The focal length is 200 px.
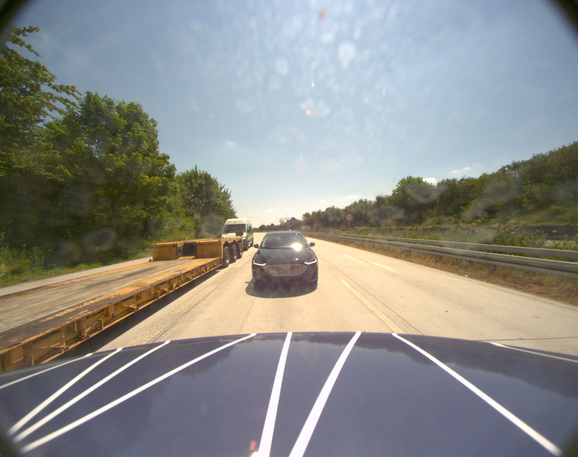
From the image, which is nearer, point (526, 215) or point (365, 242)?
point (365, 242)

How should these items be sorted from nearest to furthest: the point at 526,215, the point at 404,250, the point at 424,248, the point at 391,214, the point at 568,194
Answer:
the point at 424,248, the point at 404,250, the point at 568,194, the point at 526,215, the point at 391,214

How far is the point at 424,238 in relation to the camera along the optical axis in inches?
419

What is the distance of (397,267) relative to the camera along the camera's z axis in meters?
8.11

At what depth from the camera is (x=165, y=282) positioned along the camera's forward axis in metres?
4.71

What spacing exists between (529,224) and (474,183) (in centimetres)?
1008

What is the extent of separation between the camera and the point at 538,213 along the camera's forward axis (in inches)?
691

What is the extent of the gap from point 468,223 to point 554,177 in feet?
24.8

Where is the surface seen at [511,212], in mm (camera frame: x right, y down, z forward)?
(21817, -1742, 19997)

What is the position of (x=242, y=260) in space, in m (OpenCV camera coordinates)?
(-2.71, 1.66, 11.55)

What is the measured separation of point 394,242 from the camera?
12429 mm

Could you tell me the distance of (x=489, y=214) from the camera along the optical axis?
22.5m

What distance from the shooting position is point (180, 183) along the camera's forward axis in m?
37.1

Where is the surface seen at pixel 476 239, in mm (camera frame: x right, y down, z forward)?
(6576, 309, 7151)

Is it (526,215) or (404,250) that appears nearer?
(404,250)

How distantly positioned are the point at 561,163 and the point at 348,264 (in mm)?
23572

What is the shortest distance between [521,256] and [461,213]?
26646 mm

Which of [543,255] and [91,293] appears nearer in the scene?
[91,293]

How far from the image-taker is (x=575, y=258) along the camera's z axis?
5066 millimetres

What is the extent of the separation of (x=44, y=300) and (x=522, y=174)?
3187 cm

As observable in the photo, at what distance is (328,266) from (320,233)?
23653 millimetres

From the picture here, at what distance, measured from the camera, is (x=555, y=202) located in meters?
17.3

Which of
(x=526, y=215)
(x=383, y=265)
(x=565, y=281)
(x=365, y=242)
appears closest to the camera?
(x=565, y=281)
